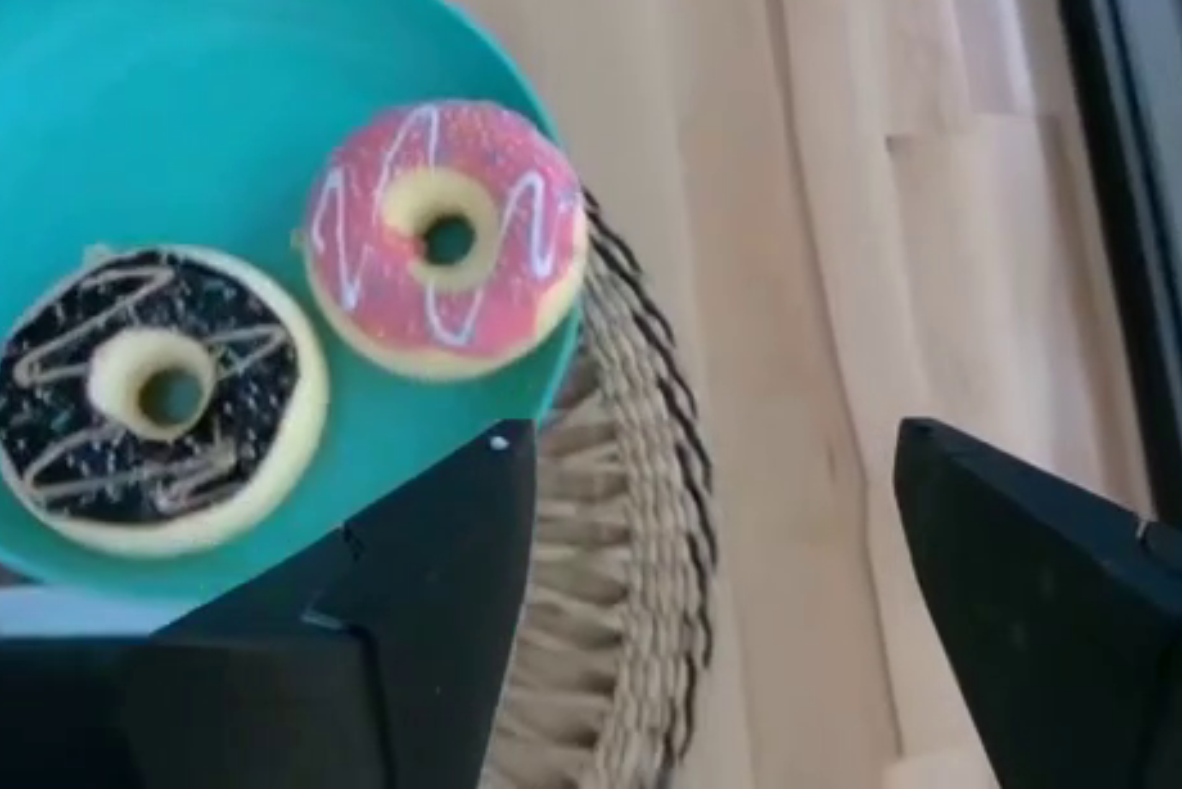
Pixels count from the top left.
the small donut at 445,163 distance from the blue plate at 114,109: 11.3 centimeters
the small donut at 445,163 aperture needed: 7.7 centimeters
the small donut at 445,163 depth from viewpoint: 23.7 centimeters
